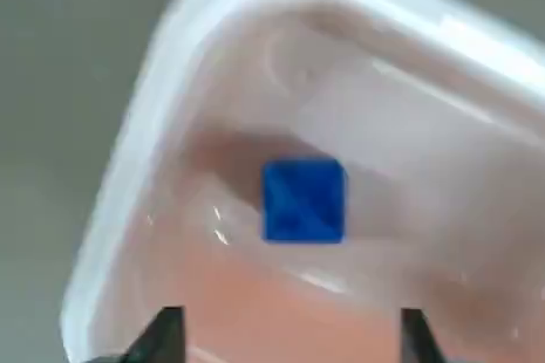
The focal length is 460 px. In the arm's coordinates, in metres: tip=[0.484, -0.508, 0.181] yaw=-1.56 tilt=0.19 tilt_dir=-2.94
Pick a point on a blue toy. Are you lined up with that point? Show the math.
Blue toy: pixel (304, 200)
Spot straight below the gripper: (301, 179)
Error right in the image: about 0.002 m
Error up in the image: about -0.015 m
Image right, in the arm's axes = (cos(yaw), sin(yaw)) = (cos(-1.56), sin(-1.56)) = (0.011, -1.000)
Image up, in the arm's axes = (-sin(yaw), cos(yaw)) = (1.000, 0.011)
Move = error right * image right + error up * image up = 0.002 * (0.011, -1.000) + (-0.015) * (1.000, 0.011) = (-0.015, -0.002) m
New position = tip + move = (0.484, -0.508) + (-0.015, -0.002) = (0.469, -0.510) m
Distance to move = sqrt((-0.015)^2 + (-0.002)^2) = 0.015 m
Lined up (within 0.02 m)? 0.015 < 0.02, so yes
